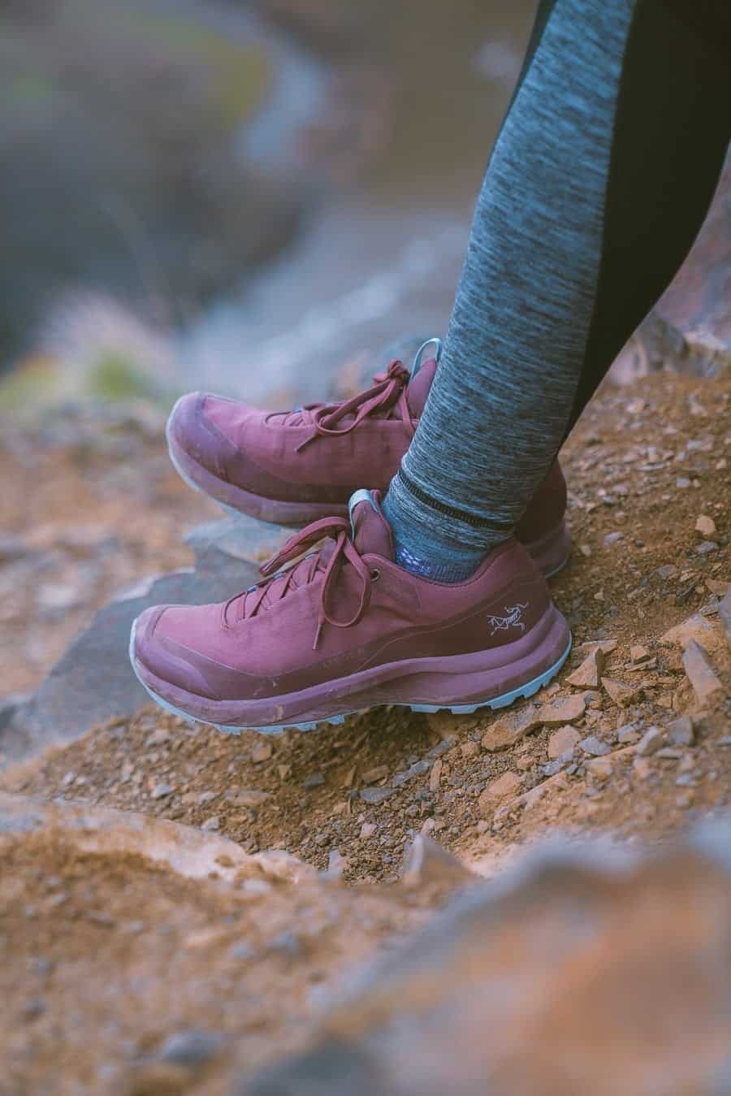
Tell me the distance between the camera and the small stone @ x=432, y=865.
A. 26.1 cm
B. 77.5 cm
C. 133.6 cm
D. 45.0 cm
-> B
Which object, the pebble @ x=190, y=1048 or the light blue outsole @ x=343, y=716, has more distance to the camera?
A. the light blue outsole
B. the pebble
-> A
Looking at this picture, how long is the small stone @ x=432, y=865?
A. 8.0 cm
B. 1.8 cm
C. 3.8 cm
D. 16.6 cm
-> C
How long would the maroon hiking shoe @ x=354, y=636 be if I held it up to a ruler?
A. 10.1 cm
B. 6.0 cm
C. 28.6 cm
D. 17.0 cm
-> C
